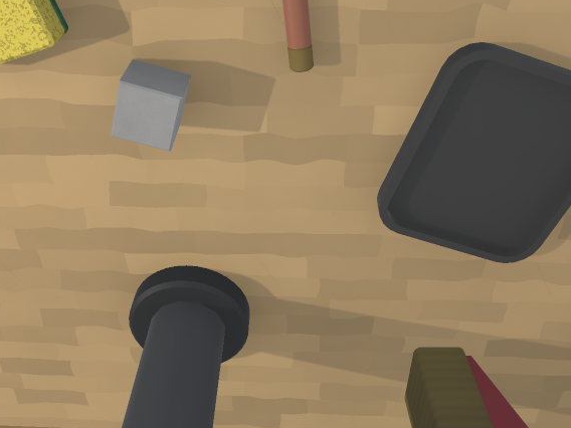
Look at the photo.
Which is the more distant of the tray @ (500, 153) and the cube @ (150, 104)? The tray.
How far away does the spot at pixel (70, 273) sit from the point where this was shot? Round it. 45cm.
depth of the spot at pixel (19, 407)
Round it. 54cm.
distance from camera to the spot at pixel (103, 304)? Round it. 47cm.
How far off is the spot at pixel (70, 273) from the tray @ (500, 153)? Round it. 31cm.
